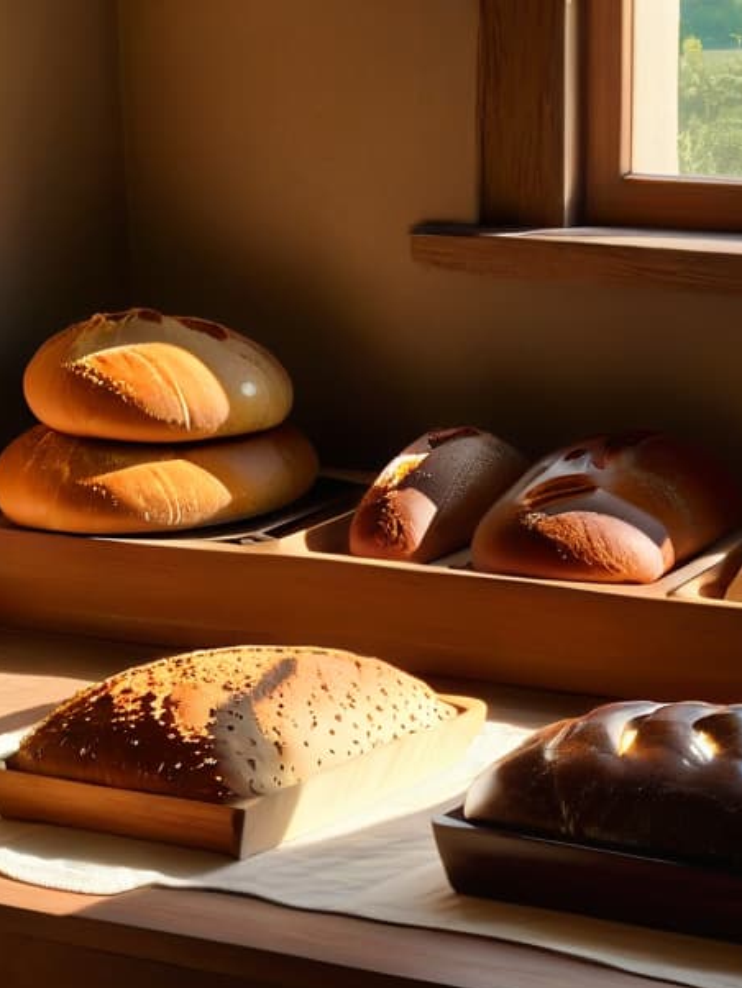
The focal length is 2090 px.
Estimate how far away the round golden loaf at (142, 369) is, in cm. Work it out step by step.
Edge pixels: (24, 370), (293, 387)
Physical span ≈ 27.7 cm
Span in the image = √((293 - 24)² + (387 - 370)²) = 270 px
Distance = focal length · physical span / span in the image = 2090 · 27.7 / 270 = 214.4 cm
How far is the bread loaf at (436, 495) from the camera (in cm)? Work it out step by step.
Edge pixels: (483, 430), (383, 559)
Physical span ≈ 16.6 cm
Span in the image = √((483 - 383)² + (559 - 430)²) = 163 px
Distance = focal length · physical span / span in the image = 2090 · 16.6 / 163 = 212.8 cm
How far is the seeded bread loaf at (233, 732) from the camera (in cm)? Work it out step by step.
Edge pixels: (13, 752), (455, 715)
Physical span ≈ 35.1 cm
Span in the image = √((455 - 13)² + (752 - 715)²) = 444 px
Distance = focal length · physical span / span in the image = 2090 · 35.1 / 444 = 165.2 cm
